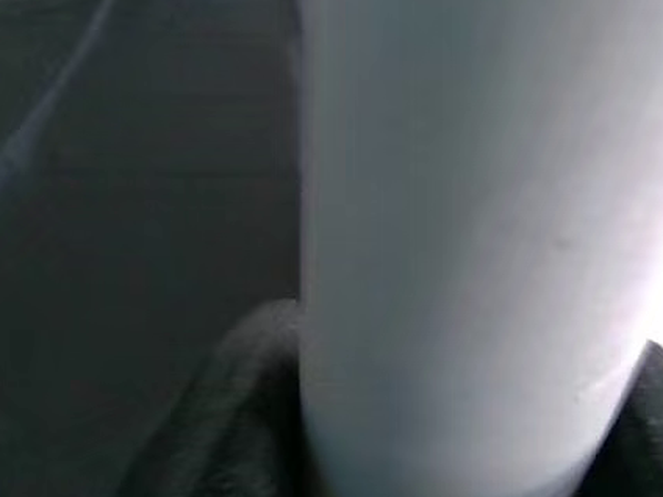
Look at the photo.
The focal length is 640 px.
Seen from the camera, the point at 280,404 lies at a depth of 2.7 in.
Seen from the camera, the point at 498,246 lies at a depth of 1.9 in.
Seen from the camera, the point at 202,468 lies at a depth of 2.4 in.
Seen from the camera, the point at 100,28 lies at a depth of 17.3 in.
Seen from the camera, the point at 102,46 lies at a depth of 16.5 in.
